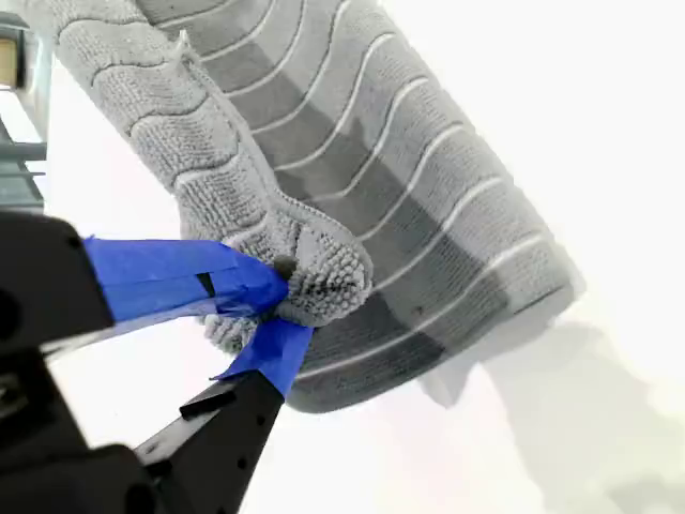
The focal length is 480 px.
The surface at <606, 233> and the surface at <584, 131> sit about four centimetres from each other.
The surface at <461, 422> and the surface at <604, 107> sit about fourteen centimetres from each other.
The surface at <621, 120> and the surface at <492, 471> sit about fifteen centimetres from each other.
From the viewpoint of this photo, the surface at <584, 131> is seventeen centimetres away.
